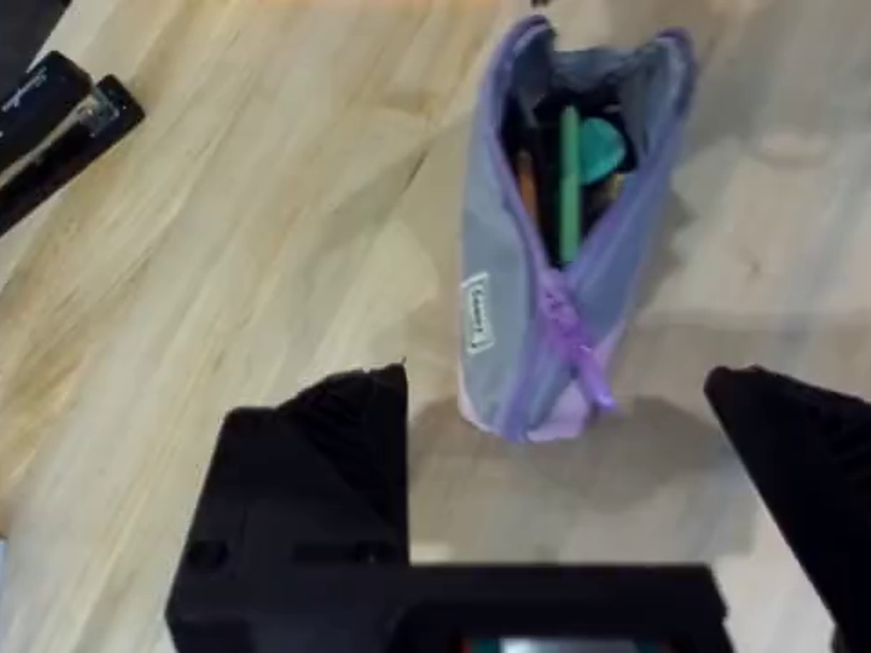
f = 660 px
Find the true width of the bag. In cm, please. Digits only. 9.5
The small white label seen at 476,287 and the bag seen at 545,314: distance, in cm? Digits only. 5.7
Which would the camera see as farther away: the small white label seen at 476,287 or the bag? small white label
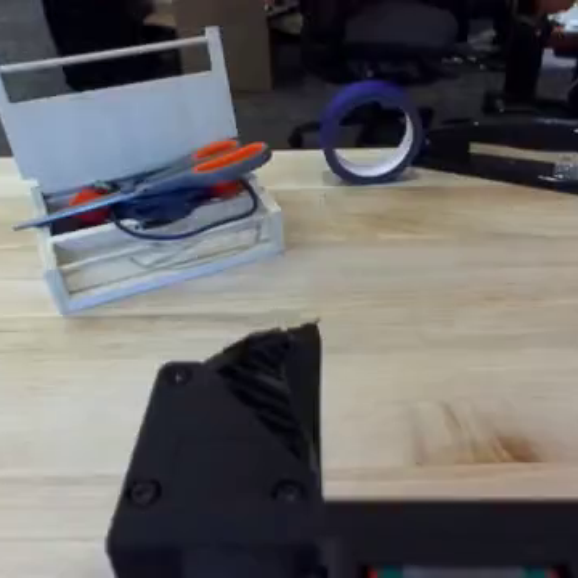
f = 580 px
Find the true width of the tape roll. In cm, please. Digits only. 9.5
